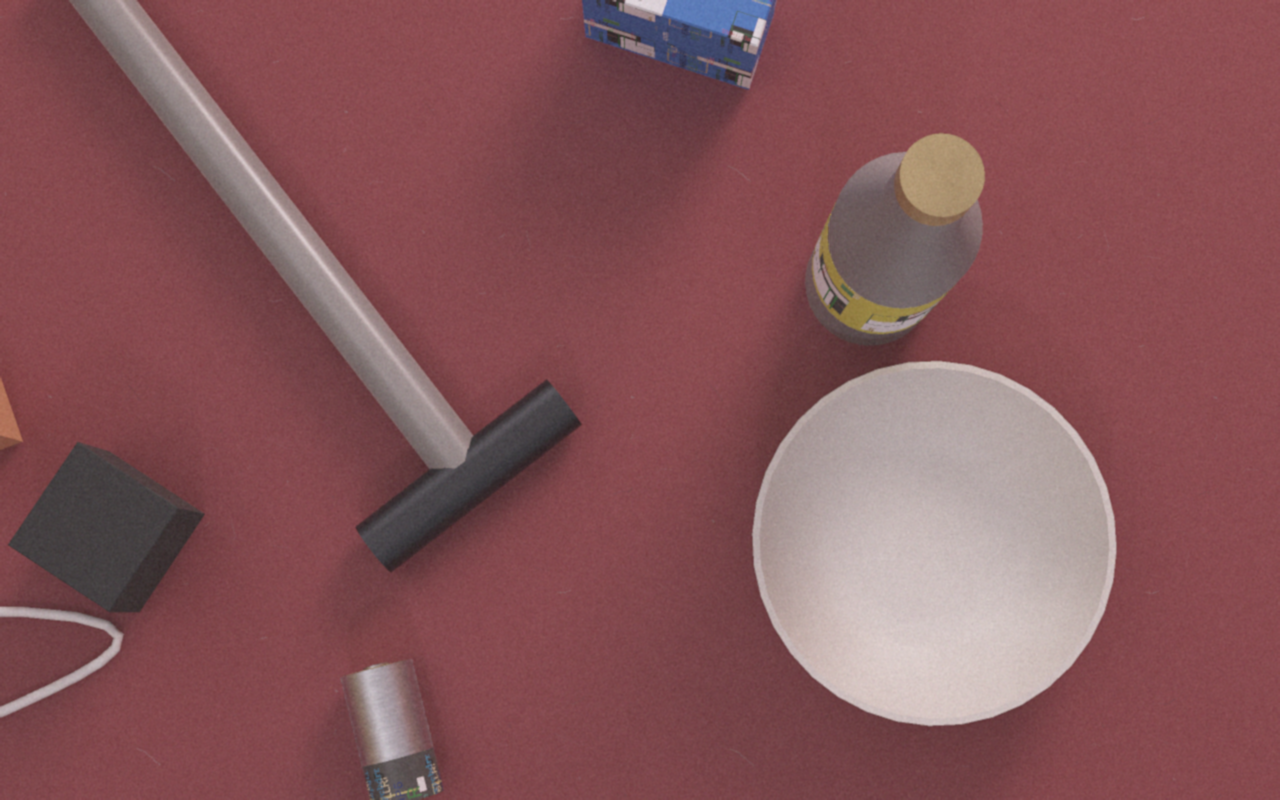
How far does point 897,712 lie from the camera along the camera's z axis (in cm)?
88.0

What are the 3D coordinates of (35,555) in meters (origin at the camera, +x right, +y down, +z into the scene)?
(-0.263, 0.068, 0.873)

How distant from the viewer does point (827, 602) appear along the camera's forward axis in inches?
36.00

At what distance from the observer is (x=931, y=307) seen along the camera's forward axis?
2.800 feet

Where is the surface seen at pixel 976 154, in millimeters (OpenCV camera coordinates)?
(119, -87, 711)

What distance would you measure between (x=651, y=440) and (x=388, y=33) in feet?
0.757

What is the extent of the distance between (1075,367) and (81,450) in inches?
17.82

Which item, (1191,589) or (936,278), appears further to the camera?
(1191,589)

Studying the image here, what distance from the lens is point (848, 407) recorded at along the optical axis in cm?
90.5

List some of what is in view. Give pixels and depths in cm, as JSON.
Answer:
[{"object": "bowl", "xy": [934, 543], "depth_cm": 92.3}, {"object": "hammer", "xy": [337, 305], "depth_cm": 91.3}]

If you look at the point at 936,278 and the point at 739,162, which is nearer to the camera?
the point at 936,278

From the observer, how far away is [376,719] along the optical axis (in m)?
0.886

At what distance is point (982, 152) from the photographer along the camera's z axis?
0.946m

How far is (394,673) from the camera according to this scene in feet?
2.923

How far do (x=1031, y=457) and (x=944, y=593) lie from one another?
2.91 inches

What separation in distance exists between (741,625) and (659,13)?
279 mm

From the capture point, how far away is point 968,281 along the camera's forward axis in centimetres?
94.0
